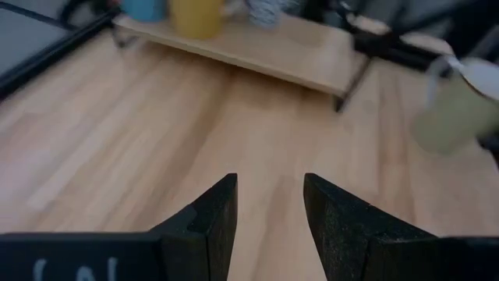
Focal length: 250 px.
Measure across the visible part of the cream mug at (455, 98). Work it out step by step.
Physical span ≈ 14.1 cm
Edge pixels: (455, 58), (455, 149)
Span in the image = 149 − 58 = 91 px
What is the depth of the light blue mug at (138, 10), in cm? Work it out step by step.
Physical span ≈ 6.7 cm
Edge pixels: (124, 10), (165, 10)
Span in the image = 165 − 124 = 41 px
Distance from the camera = focal length × physical span / span in the image = 250 × 6.7 / 41 = 40.9 cm
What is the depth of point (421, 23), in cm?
48.1
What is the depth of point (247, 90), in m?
0.42
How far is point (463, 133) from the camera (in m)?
0.36
